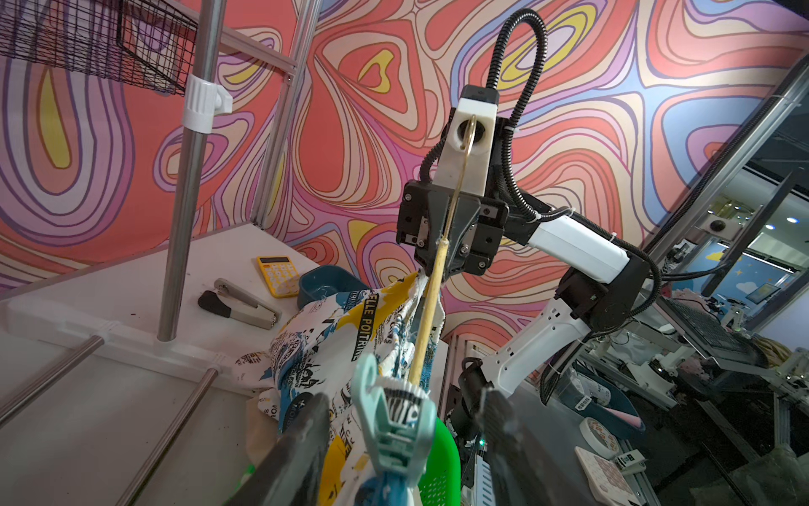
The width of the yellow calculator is 8.3 centimetres.
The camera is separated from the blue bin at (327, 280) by 78.3 centimetres.
